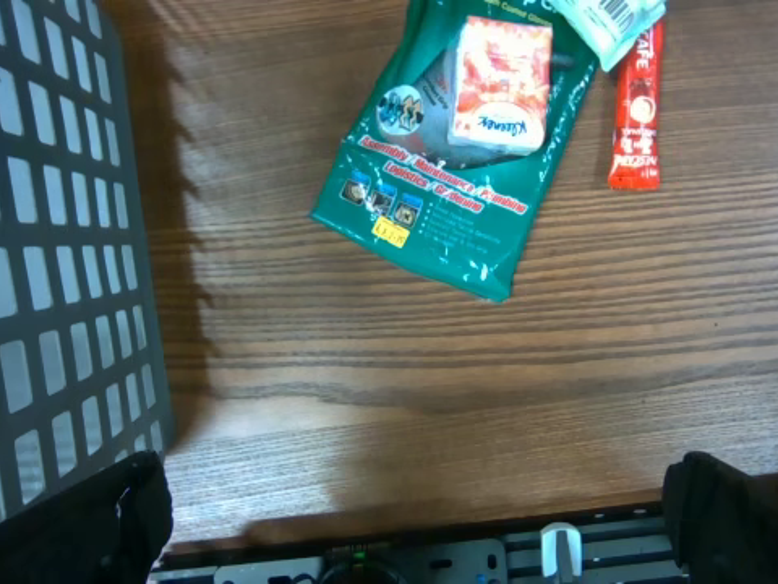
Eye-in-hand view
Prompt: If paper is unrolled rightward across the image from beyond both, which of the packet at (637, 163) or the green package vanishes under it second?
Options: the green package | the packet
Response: the packet

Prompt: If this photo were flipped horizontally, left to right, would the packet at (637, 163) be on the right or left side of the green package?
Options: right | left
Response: left

